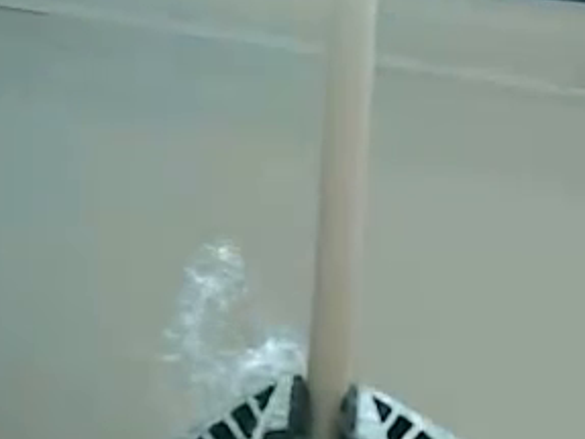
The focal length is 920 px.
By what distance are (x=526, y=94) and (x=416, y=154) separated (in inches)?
1.99

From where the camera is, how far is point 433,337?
34.9 centimetres

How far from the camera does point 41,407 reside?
421 millimetres

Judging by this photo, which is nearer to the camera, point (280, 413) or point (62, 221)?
point (280, 413)

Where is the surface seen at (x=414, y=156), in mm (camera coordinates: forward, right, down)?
(339, 45, -24)

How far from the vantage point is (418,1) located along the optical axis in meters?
0.307

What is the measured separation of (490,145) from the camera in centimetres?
32.7

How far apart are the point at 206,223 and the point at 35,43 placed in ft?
0.337

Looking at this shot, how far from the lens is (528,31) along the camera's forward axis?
293 mm

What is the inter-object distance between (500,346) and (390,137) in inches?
3.49

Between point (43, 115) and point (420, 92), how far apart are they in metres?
0.163

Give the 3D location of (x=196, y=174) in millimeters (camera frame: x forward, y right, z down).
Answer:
(375, -38, -18)

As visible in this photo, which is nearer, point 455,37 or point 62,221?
point 455,37

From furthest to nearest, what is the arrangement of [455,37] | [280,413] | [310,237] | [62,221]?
[62,221] → [310,237] → [455,37] → [280,413]

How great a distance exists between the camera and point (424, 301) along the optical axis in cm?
34.8

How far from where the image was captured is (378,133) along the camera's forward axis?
0.341 metres

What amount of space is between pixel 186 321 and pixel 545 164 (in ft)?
0.532

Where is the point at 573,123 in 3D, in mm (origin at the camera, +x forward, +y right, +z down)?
(313, 98, -34)

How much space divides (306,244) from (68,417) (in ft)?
0.462

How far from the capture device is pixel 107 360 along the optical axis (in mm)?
405

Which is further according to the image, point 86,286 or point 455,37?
point 86,286

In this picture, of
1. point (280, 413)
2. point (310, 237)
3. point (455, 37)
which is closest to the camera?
point (280, 413)

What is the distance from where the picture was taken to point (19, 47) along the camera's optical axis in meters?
0.395
